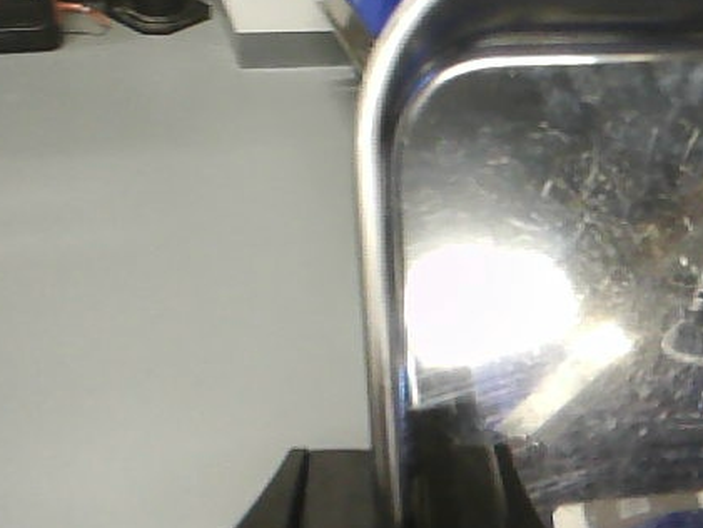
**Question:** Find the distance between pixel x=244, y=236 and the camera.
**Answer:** ~1.85 metres

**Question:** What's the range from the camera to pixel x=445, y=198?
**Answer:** ~0.18 metres

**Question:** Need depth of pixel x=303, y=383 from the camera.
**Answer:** ~1.61 metres

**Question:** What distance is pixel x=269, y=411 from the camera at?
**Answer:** ~1.53 metres

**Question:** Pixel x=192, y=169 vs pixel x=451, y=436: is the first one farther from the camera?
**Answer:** Yes

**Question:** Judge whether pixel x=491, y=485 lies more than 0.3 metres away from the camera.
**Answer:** No

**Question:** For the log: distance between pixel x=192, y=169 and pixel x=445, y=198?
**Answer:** ~1.93 metres

